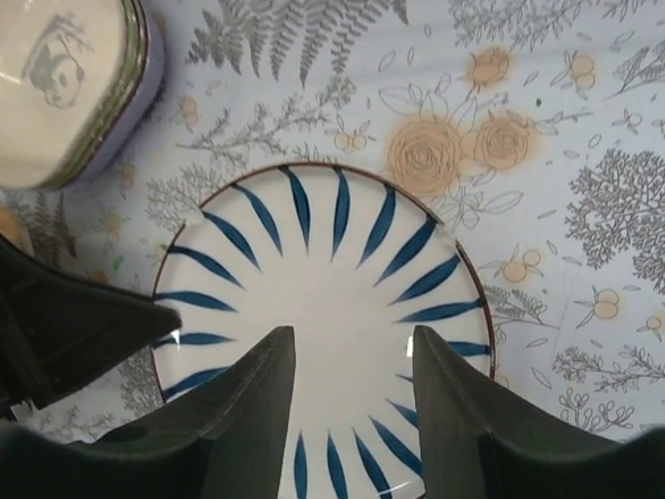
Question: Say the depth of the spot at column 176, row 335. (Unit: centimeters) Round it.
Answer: 33 centimeters

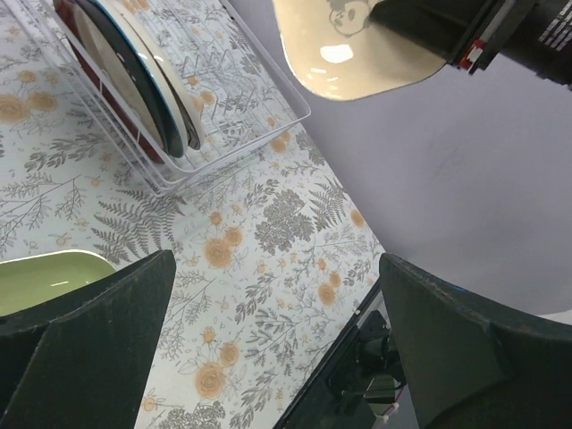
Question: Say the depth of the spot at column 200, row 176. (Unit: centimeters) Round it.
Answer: 55 centimeters

